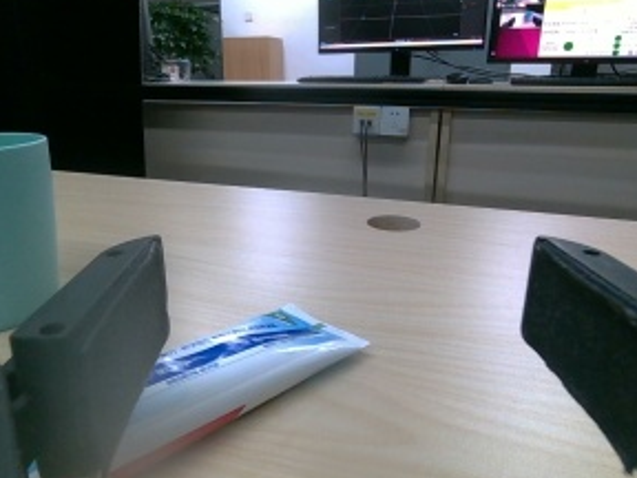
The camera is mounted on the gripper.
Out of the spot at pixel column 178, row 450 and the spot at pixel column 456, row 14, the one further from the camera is the spot at pixel column 456, row 14.
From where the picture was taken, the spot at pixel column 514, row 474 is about 0.172 metres away.
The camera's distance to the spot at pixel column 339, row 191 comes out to 1.559 metres.
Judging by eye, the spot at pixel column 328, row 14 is 1.756 metres from the camera.
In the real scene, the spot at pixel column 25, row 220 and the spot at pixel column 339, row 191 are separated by 1.337 metres, point to point.
